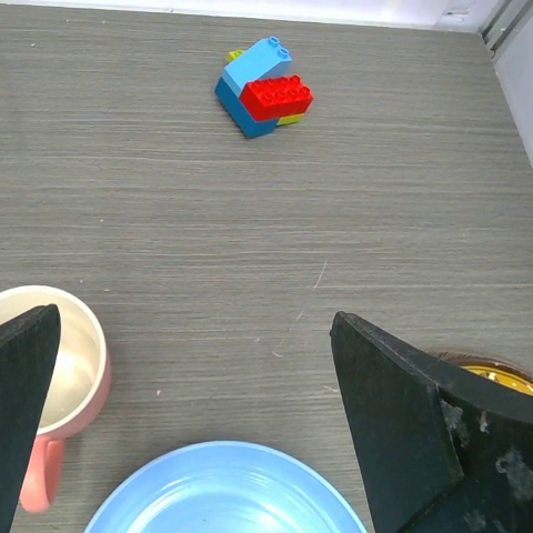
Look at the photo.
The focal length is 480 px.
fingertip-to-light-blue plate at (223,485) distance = 216 mm
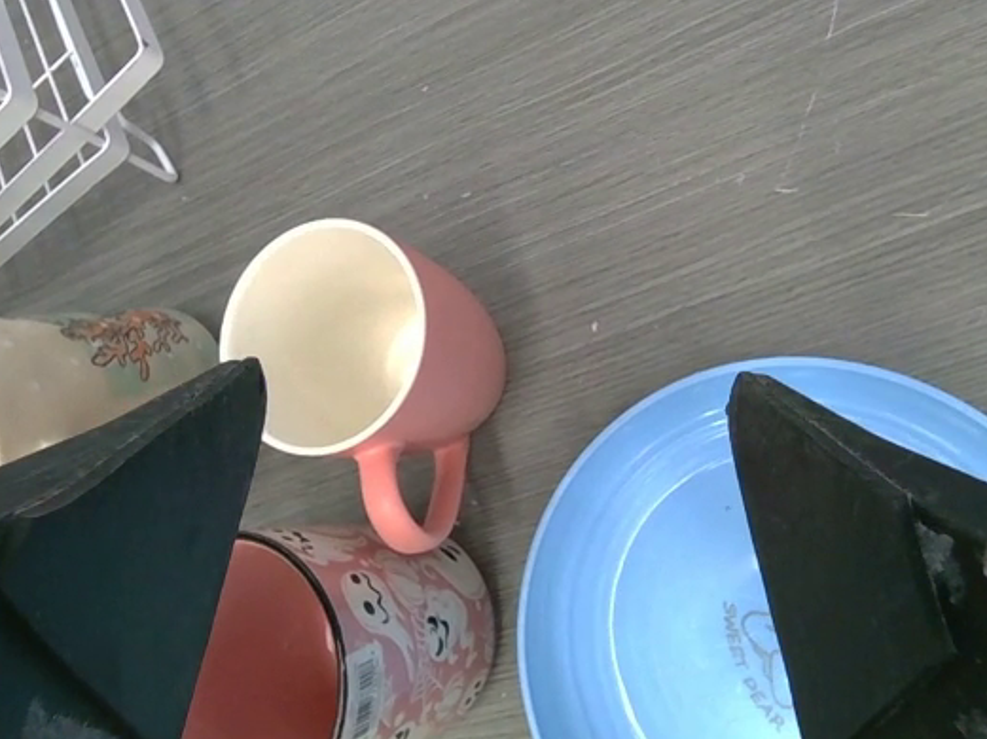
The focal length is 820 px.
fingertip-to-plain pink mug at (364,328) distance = 212 mm
